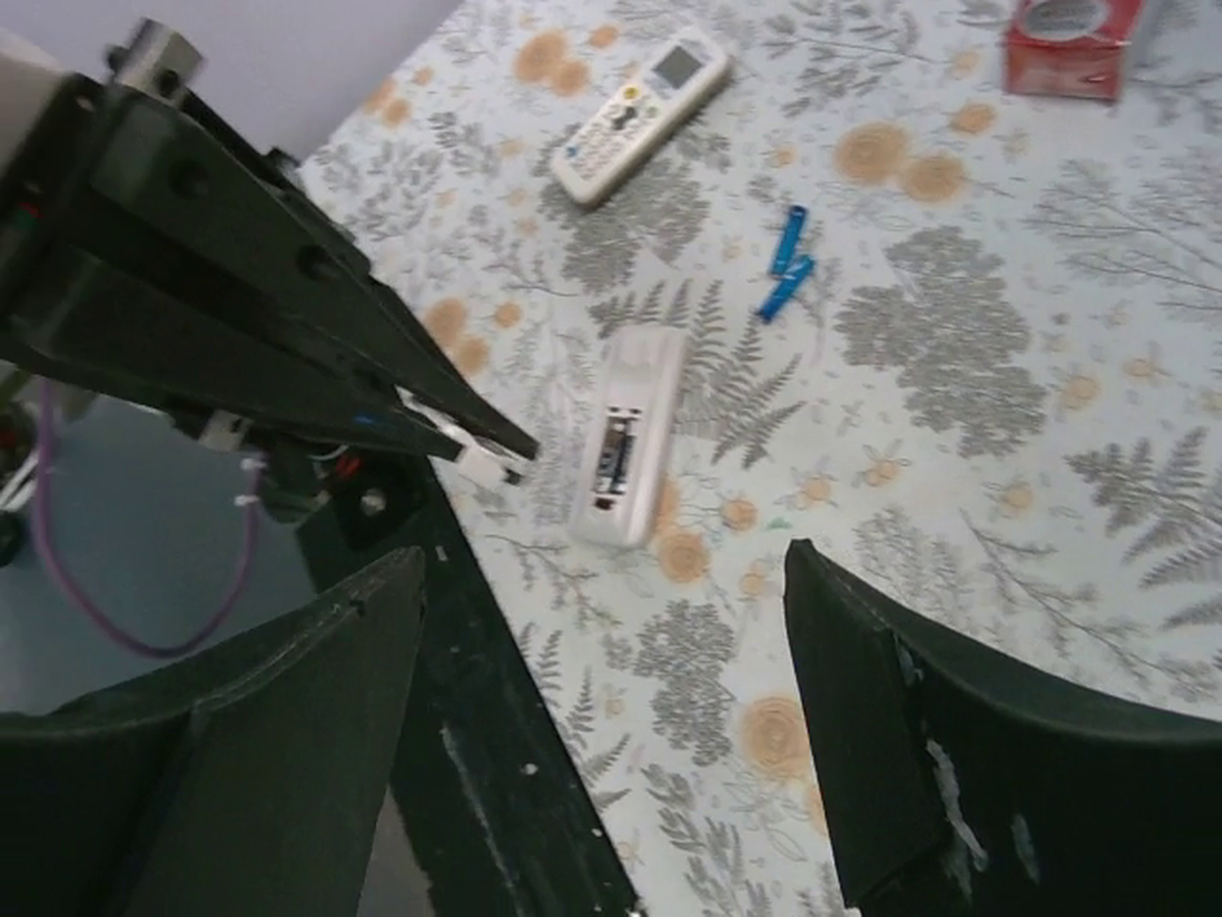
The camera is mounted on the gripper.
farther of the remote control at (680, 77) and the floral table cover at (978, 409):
remote control
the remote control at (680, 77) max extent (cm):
12.9
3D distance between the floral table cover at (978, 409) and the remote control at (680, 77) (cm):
27.9
